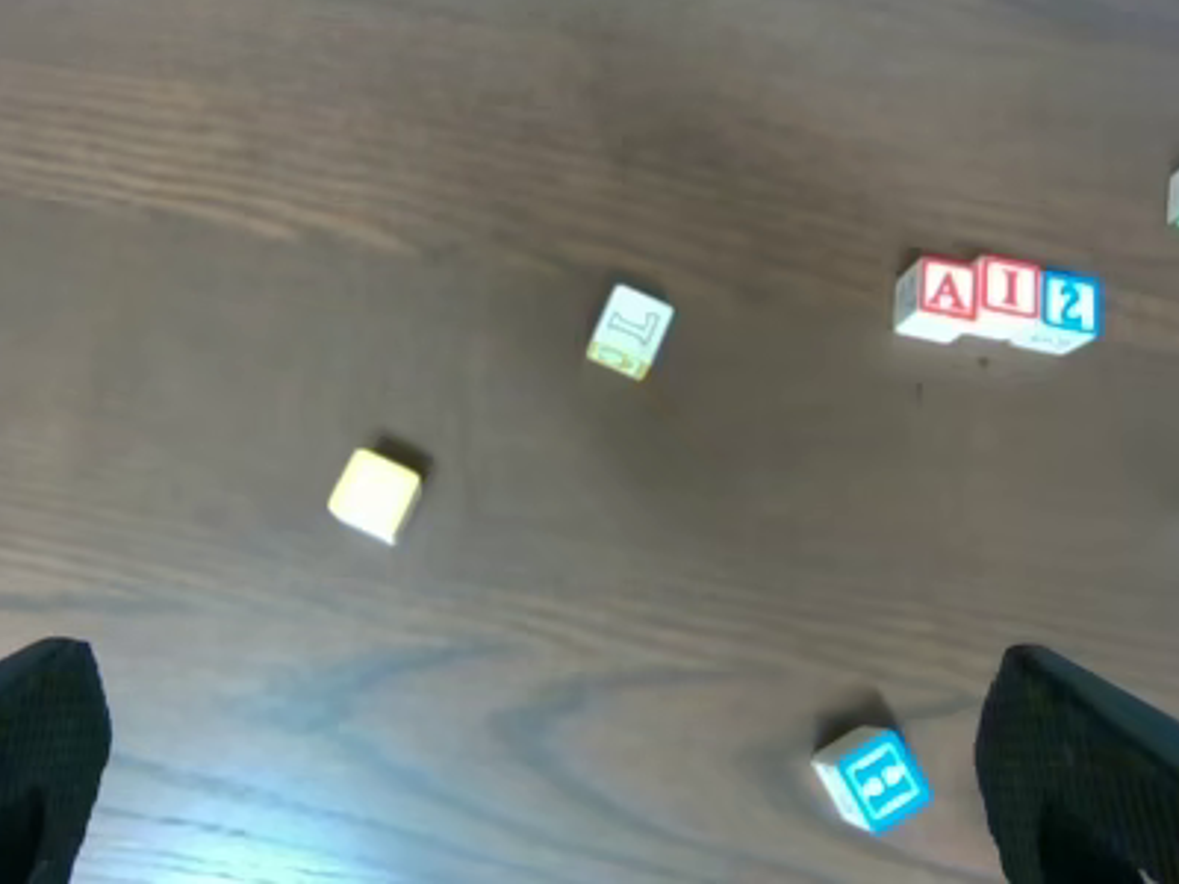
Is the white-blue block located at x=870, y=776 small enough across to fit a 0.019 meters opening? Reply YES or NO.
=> NO.
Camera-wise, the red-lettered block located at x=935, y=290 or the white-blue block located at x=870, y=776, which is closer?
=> The white-blue block.
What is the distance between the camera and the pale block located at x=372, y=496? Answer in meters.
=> Around 0.414 meters.
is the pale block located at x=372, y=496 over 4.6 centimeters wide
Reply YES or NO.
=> NO.
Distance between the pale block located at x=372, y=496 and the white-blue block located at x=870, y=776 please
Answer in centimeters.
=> Around 23.8 centimeters.
